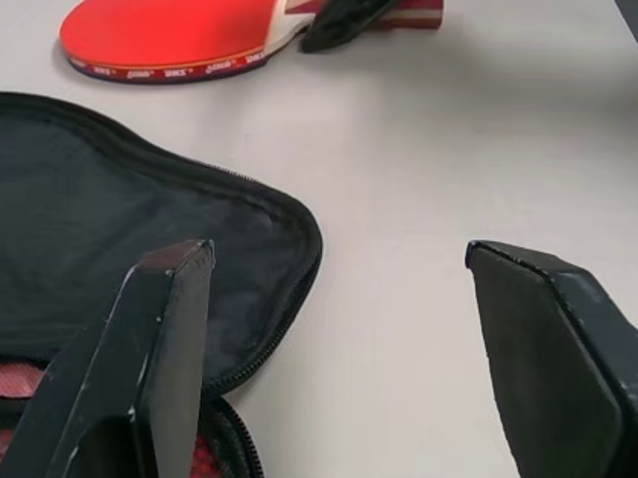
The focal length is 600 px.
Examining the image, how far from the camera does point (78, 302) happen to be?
0.22m

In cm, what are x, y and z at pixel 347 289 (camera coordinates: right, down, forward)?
(1.0, 1.9, 23.3)

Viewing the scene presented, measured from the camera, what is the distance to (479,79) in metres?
0.33

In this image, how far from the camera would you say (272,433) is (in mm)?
194

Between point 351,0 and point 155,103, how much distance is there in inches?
5.06

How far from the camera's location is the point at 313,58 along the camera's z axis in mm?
355

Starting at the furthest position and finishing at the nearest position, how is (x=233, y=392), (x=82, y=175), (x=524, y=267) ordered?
(x=82, y=175) → (x=233, y=392) → (x=524, y=267)

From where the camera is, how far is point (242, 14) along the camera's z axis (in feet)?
1.25

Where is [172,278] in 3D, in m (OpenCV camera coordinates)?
(-0.019, 0.005, 0.076)

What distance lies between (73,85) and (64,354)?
1.055 feet

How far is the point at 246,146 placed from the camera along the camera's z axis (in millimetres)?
298

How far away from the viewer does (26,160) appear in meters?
0.29

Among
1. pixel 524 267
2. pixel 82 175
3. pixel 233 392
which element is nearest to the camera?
pixel 524 267

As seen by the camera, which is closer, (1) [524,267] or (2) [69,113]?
(1) [524,267]

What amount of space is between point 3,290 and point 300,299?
0.382 ft

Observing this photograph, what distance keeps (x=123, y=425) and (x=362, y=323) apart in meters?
0.17

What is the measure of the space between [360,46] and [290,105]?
7.3 centimetres

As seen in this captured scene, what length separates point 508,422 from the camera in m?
0.09

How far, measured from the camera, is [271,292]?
22.5 cm

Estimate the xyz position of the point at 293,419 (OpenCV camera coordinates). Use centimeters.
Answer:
(-0.8, 5.9, 19.7)

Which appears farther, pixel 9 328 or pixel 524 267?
pixel 9 328

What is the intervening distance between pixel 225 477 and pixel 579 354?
0.14 m

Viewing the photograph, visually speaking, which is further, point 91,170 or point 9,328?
point 91,170
